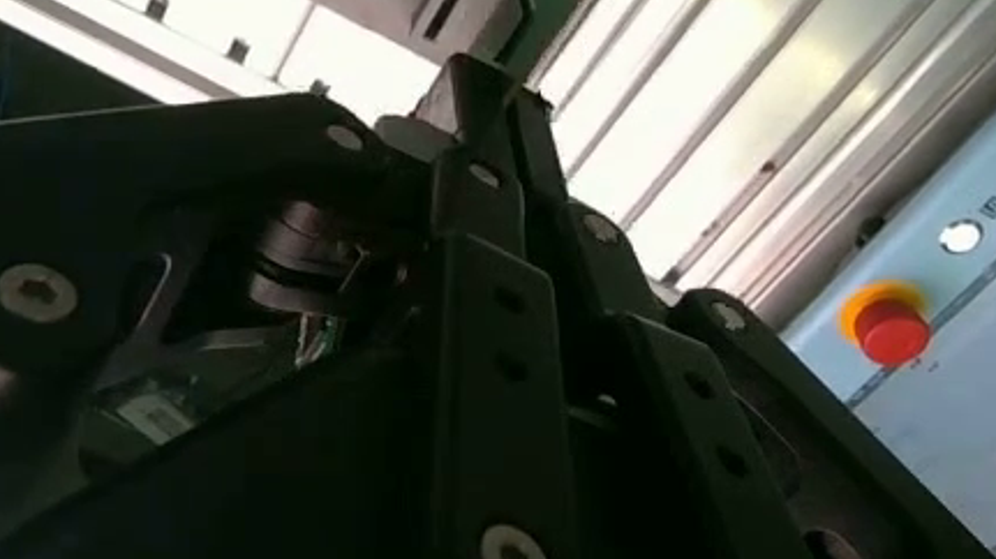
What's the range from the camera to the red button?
It's roughly 39.5 cm from the lens.
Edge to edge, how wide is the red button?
Best guess: 2.9 cm.
